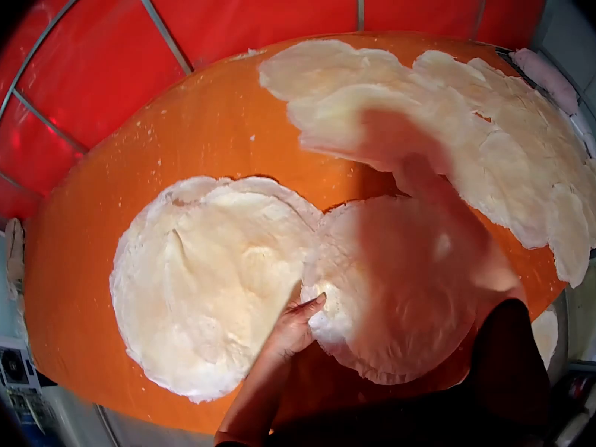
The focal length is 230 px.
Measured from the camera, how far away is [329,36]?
0.71m

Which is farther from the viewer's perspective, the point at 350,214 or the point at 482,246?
the point at 350,214

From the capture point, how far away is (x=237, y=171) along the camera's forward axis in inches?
21.14

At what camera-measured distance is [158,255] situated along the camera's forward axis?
44.8 cm

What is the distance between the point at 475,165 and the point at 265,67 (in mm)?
727

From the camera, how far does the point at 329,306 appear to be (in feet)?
1.12

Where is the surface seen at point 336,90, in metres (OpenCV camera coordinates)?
(0.109, -0.383, 0.574)

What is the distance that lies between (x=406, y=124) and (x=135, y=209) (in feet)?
2.72

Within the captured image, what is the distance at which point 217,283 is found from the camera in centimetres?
41.8

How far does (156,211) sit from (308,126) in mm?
441

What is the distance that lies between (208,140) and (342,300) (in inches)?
21.29

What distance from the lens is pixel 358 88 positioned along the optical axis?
564 millimetres

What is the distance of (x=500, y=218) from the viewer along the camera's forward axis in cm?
41.9

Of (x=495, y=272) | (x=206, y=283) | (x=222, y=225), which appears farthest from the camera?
(x=222, y=225)

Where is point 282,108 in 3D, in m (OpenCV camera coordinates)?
(-0.047, -0.327, 0.596)

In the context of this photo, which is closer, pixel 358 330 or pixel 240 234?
pixel 358 330

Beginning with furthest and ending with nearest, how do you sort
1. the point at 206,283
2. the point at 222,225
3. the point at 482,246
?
the point at 222,225 > the point at 206,283 > the point at 482,246

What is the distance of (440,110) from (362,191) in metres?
0.39

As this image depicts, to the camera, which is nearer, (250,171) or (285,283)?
(285,283)

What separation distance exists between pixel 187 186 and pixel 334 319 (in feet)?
1.48

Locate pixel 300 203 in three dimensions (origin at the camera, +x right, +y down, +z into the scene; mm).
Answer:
(6, -41, 486)

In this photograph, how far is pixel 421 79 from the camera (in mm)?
581

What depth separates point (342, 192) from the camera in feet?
1.63
